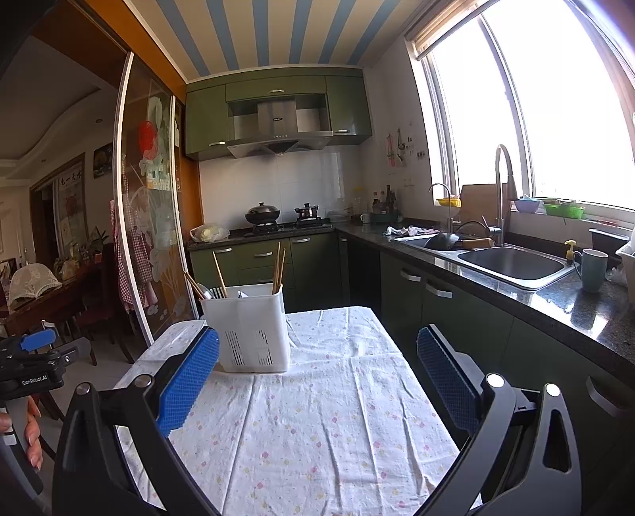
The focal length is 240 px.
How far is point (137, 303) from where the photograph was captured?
1068 mm

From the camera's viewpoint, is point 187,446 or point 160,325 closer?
point 187,446

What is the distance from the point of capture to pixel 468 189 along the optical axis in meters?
1.161

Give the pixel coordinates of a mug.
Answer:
(593,270)

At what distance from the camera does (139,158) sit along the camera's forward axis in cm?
115.3

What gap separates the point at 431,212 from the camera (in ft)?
5.153

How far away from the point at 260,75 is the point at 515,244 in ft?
7.927

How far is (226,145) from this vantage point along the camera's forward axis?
1850mm

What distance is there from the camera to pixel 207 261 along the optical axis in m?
1.959

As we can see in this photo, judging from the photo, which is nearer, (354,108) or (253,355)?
(253,355)

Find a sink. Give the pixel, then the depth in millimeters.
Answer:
(512, 264), 760 millimeters

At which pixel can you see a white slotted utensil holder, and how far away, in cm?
[248, 328], 39.8 cm

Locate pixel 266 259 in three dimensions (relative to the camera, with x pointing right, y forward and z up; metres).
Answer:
(-0.406, 2.039, 0.026)

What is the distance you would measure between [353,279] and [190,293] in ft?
4.515

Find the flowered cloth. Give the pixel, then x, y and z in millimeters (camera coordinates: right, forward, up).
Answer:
(317,417), at (4, 310, -229)

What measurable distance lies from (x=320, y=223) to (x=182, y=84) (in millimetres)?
1978

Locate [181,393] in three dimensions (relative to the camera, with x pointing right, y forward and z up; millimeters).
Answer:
(-50, 72, -49)

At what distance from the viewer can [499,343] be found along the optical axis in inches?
17.15

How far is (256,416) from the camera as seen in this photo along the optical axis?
1.035ft

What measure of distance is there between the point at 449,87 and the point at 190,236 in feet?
8.036

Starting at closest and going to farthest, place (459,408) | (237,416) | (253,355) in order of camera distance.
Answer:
(459,408) < (237,416) < (253,355)
